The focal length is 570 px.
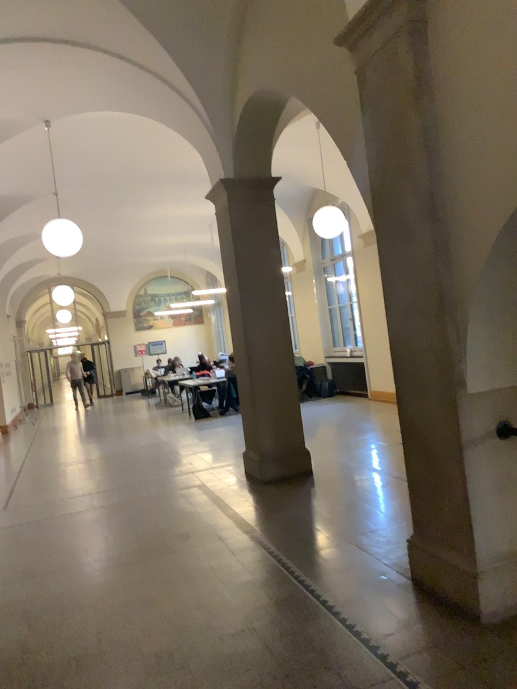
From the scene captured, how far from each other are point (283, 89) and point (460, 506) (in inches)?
137

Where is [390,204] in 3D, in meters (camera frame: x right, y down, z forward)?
(0.75, -0.75, 3.21)

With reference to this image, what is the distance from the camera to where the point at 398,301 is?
322 centimetres

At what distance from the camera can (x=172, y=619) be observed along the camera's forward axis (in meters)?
3.26

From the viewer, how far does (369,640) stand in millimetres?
2793

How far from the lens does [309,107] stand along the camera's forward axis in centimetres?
423

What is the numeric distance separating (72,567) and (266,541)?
1.46m

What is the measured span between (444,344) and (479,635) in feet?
4.67

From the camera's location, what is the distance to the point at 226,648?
2877 millimetres

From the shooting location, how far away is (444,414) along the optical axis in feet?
10.0

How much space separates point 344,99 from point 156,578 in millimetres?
3425

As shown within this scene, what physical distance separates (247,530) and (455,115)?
330cm

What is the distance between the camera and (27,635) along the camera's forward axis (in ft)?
10.8

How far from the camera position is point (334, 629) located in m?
2.94

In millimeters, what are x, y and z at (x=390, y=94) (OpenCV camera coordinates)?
(714, -1302, 3062)

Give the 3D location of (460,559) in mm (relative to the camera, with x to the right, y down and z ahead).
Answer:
(1054, 1157, 2965)

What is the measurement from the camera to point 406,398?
325 cm

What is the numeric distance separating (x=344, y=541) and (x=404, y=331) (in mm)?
1761
